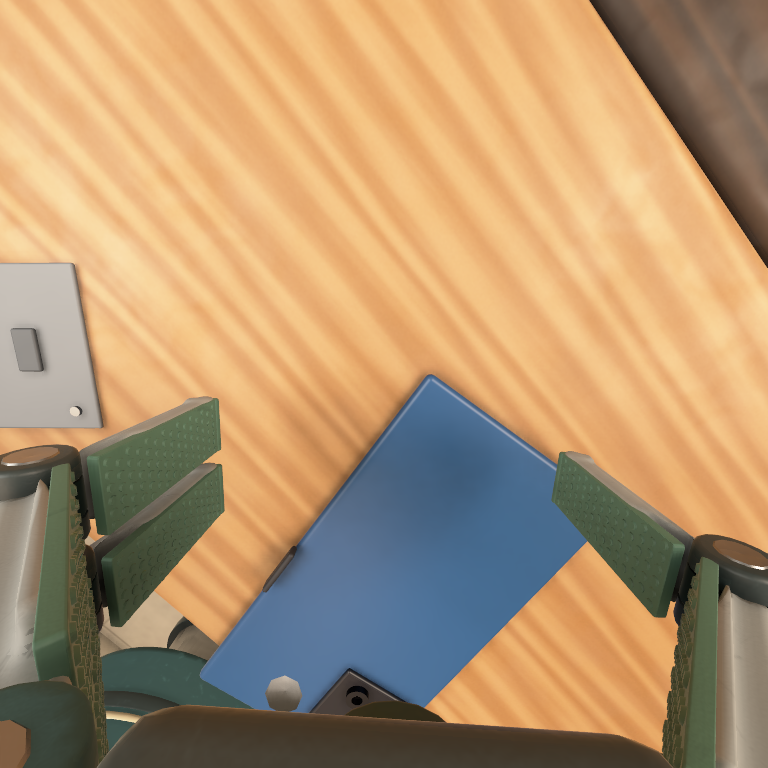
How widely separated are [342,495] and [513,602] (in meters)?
0.137

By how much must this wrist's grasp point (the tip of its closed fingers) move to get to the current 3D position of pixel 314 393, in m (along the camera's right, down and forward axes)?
(-0.045, -0.035, 0.043)

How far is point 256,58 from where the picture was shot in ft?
0.581

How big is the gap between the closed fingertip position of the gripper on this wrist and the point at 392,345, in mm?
73

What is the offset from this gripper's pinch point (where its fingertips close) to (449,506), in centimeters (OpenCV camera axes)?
(4.0, 3.7, 4.8)

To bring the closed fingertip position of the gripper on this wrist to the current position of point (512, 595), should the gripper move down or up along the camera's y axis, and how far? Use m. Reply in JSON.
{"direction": "down", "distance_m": 0.101}

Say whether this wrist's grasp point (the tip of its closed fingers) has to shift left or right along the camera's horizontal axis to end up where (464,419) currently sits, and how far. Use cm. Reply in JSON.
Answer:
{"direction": "right", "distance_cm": 4.6}

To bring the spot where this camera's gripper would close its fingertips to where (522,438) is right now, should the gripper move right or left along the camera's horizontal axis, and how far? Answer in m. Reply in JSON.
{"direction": "right", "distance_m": 0.085}

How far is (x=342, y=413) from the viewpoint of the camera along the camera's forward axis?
216mm

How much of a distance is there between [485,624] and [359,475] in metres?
0.138

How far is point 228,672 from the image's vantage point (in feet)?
0.822

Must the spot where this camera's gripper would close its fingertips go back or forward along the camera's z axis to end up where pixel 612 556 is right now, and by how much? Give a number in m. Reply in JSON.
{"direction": "back", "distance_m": 0.044}

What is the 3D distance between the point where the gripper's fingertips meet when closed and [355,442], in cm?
5.3

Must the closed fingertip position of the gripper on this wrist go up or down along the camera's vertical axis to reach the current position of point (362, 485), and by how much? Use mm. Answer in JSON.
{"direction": "down", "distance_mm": 23}

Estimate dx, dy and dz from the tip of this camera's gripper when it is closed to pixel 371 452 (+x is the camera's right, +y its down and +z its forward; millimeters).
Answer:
(-9, 2, 42)

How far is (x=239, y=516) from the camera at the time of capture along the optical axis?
9.16 inches

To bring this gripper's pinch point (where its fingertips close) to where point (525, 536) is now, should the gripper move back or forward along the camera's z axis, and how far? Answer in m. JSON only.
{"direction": "forward", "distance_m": 0.051}

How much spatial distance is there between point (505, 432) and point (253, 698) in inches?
10.53

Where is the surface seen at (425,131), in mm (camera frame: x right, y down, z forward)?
(22, -133, 182)

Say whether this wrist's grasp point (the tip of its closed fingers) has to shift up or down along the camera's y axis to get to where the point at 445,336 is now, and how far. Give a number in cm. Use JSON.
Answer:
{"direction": "up", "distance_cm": 6.9}
